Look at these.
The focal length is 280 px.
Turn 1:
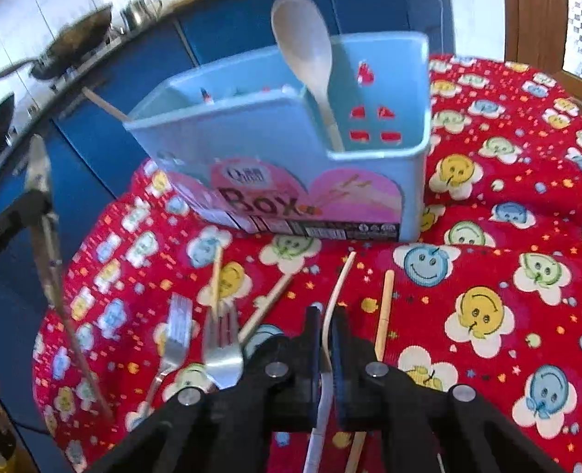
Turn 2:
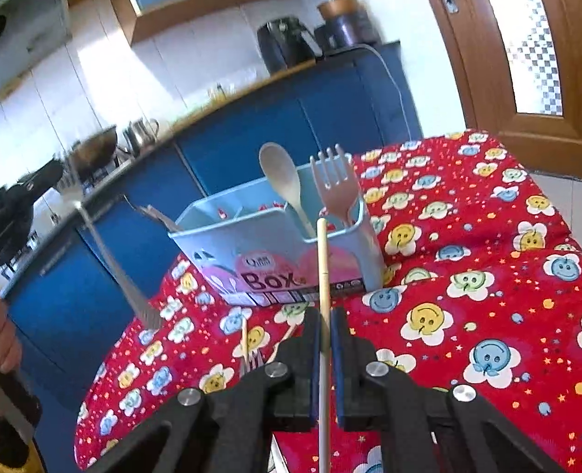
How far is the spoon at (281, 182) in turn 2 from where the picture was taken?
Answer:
9.9 inches
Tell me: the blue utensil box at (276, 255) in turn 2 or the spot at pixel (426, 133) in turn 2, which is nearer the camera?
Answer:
the blue utensil box at (276, 255) in turn 2
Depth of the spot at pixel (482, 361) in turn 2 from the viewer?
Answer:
5.5 inches
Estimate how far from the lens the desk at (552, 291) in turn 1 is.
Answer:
4.1 inches
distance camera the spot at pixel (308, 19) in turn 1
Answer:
4.6 inches
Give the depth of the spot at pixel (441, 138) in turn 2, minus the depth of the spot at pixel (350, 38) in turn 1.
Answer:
12.0 inches
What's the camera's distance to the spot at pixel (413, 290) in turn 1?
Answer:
5.6 inches
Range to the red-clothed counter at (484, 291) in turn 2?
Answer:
7.0 inches
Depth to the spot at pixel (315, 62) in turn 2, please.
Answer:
36.6 inches
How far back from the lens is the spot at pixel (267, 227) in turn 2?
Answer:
8.7 inches
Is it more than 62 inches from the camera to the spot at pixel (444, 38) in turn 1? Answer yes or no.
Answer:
no
